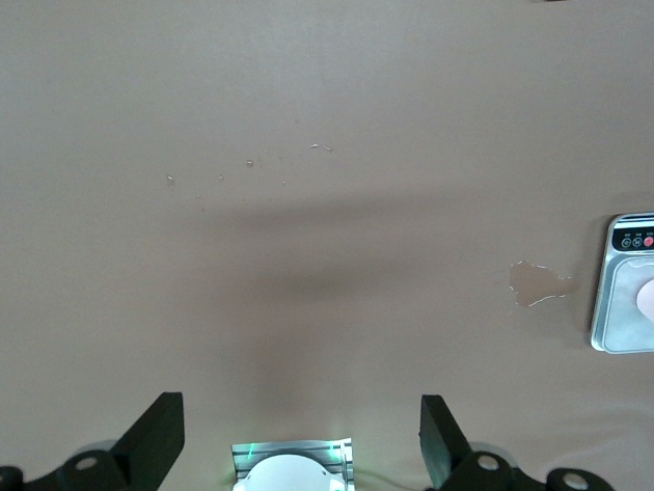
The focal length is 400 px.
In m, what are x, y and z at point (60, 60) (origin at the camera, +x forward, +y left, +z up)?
(0.460, 0.304, 0.211)

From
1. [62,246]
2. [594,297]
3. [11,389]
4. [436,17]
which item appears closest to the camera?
[436,17]

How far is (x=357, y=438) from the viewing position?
644mm

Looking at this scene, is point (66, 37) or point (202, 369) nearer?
point (66, 37)

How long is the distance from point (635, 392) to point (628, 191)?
0.334 metres

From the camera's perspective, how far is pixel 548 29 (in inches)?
17.94

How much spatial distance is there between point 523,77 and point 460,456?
0.483 meters

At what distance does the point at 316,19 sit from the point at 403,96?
0.130m

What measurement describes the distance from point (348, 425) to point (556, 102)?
21.31 inches

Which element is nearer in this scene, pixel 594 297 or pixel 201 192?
pixel 201 192

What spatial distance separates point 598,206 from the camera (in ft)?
1.715

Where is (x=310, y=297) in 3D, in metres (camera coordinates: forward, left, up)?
(0.561, 0.022, -0.072)

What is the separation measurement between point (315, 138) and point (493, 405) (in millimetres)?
491

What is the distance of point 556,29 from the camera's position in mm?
456

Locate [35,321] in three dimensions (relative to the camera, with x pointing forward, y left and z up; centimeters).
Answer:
(56.7, 41.4, -10.8)

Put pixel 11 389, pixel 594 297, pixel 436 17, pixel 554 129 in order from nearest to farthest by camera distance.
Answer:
1. pixel 436 17
2. pixel 554 129
3. pixel 594 297
4. pixel 11 389

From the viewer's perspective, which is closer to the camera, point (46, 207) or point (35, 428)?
point (46, 207)

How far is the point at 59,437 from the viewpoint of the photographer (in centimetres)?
63.5

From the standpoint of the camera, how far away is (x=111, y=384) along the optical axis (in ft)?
1.982

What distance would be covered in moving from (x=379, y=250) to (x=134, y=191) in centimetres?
32.4

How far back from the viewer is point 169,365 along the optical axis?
0.594 m

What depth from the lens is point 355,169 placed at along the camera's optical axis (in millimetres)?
505

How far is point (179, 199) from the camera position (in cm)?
51.4
